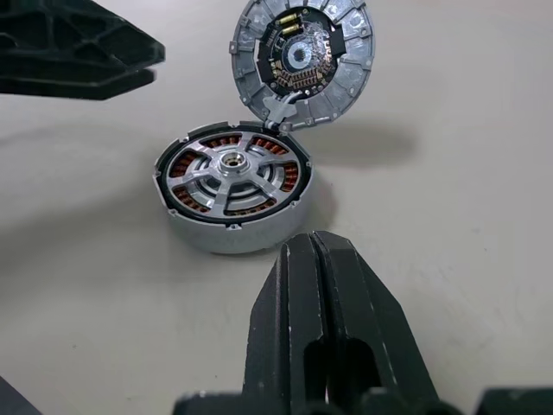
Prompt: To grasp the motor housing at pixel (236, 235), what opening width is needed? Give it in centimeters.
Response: Best guess: 8.7 cm.

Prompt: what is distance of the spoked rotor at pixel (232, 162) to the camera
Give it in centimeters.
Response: That's 20.2 cm.

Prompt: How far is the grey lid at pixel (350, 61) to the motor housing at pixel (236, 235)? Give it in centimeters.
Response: That's roughly 12.5 cm.

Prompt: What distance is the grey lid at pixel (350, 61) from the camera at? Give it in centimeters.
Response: It's roughly 20.5 cm from the lens.

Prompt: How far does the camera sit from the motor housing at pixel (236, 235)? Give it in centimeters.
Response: 18.0 cm from the camera.

